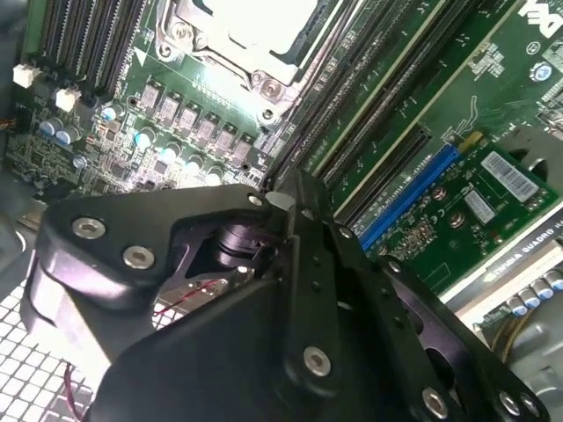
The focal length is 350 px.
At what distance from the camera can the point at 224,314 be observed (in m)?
0.075

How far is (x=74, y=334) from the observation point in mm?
70

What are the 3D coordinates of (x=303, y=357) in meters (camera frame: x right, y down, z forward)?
(0.004, 0.028, 0.065)

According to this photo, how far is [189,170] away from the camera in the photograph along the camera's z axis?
0.188 metres

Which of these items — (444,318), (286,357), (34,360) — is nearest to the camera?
(286,357)

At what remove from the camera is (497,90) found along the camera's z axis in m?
0.159

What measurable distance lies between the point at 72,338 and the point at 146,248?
0.076 feet

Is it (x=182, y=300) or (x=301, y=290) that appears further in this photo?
(x=182, y=300)

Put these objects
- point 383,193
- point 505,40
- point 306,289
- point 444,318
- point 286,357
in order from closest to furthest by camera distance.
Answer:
point 286,357
point 306,289
point 444,318
point 505,40
point 383,193

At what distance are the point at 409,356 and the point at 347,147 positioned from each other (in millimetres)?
121

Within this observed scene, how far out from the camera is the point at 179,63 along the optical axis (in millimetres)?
165

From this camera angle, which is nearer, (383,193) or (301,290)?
(301,290)

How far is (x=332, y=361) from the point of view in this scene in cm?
6.6

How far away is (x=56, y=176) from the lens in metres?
0.206

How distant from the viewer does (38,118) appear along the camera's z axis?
0.187 metres

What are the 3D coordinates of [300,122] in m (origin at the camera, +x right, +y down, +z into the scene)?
(0.010, -0.043, 0.174)

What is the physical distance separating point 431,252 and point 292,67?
0.102 m

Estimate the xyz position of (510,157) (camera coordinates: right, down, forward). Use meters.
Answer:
(0.091, -0.020, 0.136)

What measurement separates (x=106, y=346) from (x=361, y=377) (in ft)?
0.168

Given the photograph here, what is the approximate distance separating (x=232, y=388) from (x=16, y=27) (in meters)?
0.192

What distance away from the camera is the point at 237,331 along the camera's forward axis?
0.072 metres

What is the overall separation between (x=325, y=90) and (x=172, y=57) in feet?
0.241

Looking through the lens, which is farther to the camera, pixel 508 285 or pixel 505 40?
pixel 508 285
